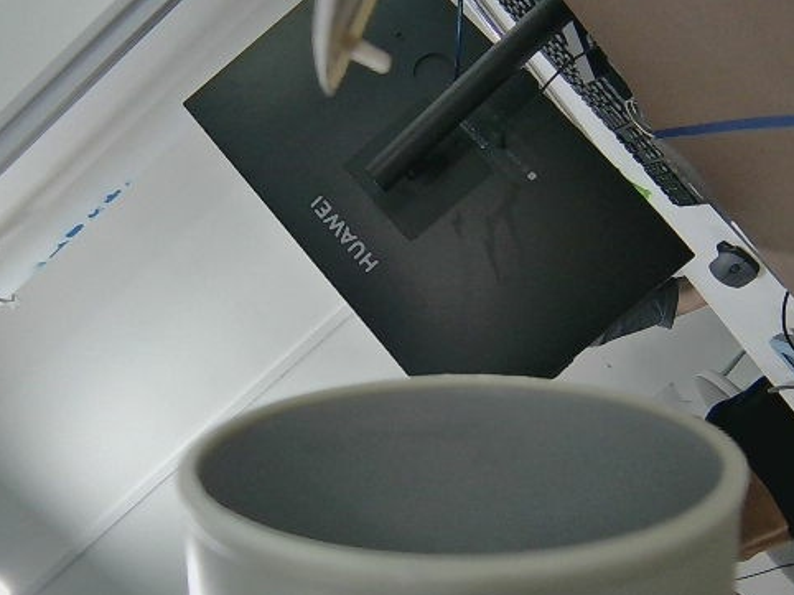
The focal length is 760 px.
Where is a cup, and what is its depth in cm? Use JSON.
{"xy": [467, 541], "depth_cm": 15.4}
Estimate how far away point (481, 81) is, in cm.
75.9
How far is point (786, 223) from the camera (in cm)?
64.0
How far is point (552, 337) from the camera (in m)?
0.80
